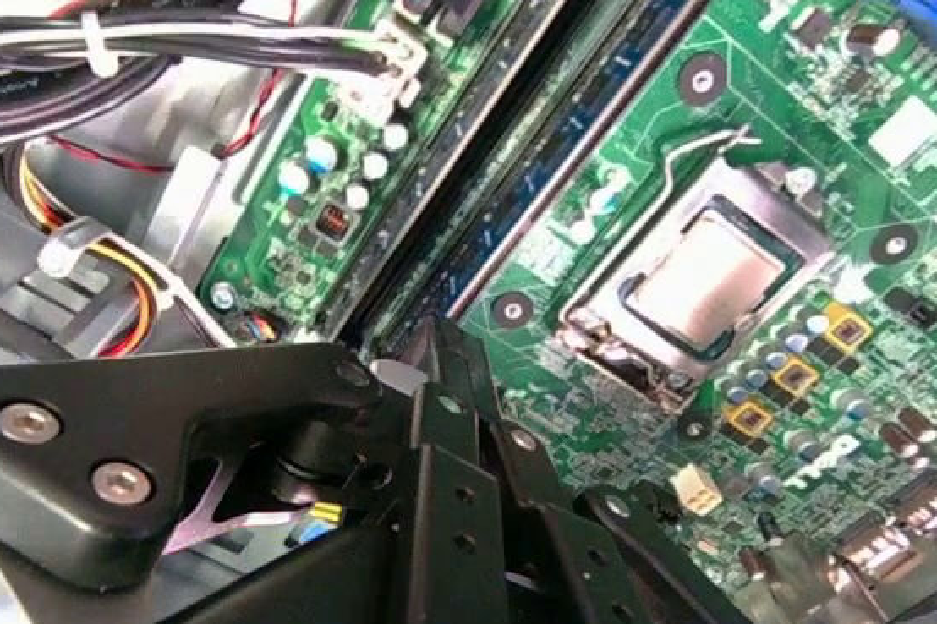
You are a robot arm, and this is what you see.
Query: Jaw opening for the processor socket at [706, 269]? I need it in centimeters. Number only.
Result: 6.7
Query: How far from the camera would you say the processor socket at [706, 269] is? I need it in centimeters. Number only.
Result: 18.4
